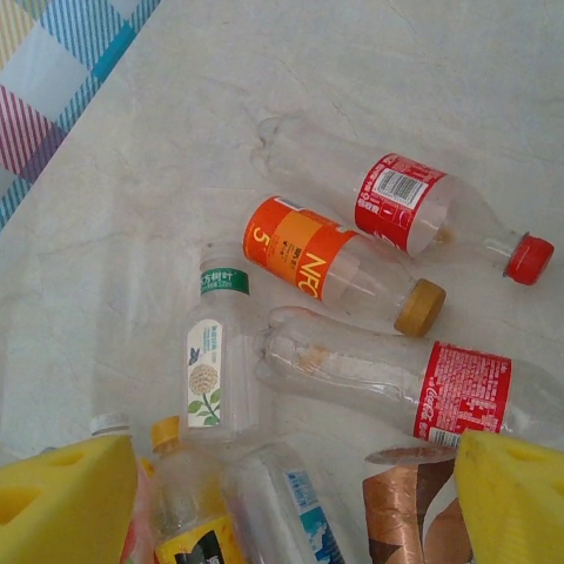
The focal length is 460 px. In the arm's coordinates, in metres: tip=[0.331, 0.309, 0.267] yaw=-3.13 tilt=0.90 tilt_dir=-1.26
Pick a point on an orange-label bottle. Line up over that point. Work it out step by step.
Orange-label bottle: pixel (288, 240)
Where the gripper would land: (414, 463)
Offset right in the image ≈ -0.072 m
Offset up in the image ≈ 0.153 m
Image right, in the arm's axes = (cos(yaw), sin(yaw)) = (cos(-3.13), sin(-3.13)) = (-1.000, -0.012)
Image up, in the arm's axes = (-sin(yaw), cos(yaw)) = (0.012, -1.000)
Move = offset right · image right + offset up · image up = -0.072 · (-1.000, -0.012) + 0.153 · (0.012, -1.000) = (0.074, -0.152) m
Goal = tip + move = (0.331, 0.309) + (0.074, -0.152) = (0.405, 0.157) m
Length of the move = √(0.074² + (-0.152)²) = 0.169 m
Lined up already (within 0.02 m)? 0.169 ≥ 0.02, so no
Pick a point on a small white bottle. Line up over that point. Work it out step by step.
Small white bottle: pixel (220, 405)
Where the gripper would land: (414, 463)
Offset right in the image ≈ -0.129 m
Offset up in the image ≈ 0.039 m
Image right, in the arm's axes = (cos(yaw), sin(yaw)) = (cos(-3.13), sin(-3.13)) = (-1.000, -0.012)
Image up, in the arm's axes = (-sin(yaw), cos(yaw)) = (0.012, -1.000)
Move = offset right · image right + offset up · image up = -0.129 · (-1.000, -0.012) + 0.039 · (0.012, -1.000) = (0.129, -0.037) m
Goal = tip + move = (0.331, 0.309) + (0.129, -0.037) = (0.460, 0.272) m
Length of the move = √(0.129² + (-0.037)²) = 0.134 m
Lined up already (within 0.02 m)? 0.134 ≥ 0.02, so no
